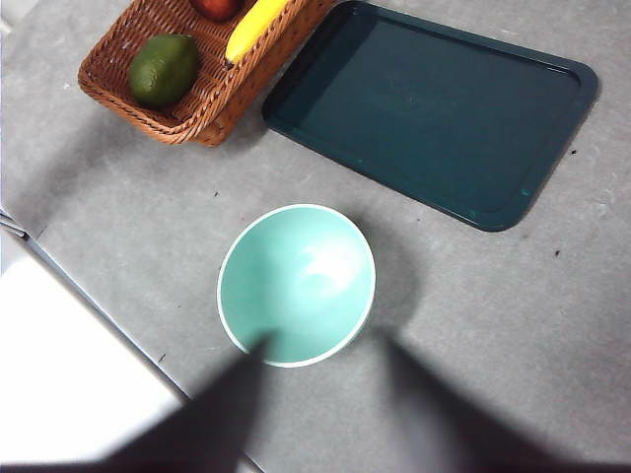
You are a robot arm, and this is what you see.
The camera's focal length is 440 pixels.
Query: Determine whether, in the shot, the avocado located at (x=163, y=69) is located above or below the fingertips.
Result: above
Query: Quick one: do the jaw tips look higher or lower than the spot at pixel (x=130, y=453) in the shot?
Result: higher
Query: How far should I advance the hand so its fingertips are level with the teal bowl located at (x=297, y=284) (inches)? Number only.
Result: 9.1
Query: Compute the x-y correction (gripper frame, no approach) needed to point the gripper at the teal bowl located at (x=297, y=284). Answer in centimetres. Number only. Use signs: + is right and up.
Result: [-2.2, -10.2]
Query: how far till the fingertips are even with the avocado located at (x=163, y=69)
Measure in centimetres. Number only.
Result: 38.5
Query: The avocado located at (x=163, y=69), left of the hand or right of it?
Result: left
